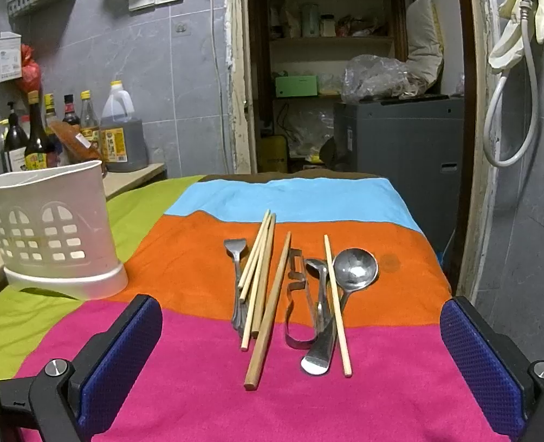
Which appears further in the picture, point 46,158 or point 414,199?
point 414,199

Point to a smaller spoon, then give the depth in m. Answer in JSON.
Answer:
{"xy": [321, 272], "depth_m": 0.306}

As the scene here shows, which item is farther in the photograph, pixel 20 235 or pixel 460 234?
pixel 460 234

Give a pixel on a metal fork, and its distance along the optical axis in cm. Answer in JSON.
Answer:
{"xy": [237, 272], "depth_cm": 32.9}

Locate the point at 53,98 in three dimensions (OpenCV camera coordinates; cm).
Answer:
(-73.3, -38.8, 87.7)

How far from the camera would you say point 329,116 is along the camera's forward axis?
6.504 feet

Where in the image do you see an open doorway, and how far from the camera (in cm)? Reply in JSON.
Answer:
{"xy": [340, 56], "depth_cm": 191.6}

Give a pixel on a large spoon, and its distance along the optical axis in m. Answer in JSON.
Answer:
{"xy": [353, 272], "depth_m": 0.300}

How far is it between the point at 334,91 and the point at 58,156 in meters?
1.627

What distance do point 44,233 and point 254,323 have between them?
8.72 inches

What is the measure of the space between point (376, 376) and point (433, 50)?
5.352 ft

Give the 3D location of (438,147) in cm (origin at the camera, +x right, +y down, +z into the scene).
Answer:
(65.3, -28.4, 117.1)

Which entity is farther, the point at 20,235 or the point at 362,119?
the point at 362,119

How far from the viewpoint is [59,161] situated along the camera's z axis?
0.787 metres

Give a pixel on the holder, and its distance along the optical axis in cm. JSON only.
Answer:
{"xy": [54, 237], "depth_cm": 27.6}

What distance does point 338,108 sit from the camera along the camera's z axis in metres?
1.468

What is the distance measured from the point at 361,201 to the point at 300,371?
31.3 cm

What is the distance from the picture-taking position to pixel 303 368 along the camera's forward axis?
0.203m

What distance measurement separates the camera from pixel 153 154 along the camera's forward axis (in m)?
0.915

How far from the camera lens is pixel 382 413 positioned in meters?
0.159

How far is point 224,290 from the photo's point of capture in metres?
0.308

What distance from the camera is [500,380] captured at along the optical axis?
0.061m

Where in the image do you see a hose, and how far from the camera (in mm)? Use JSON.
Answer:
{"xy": [527, 41], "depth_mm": 534}
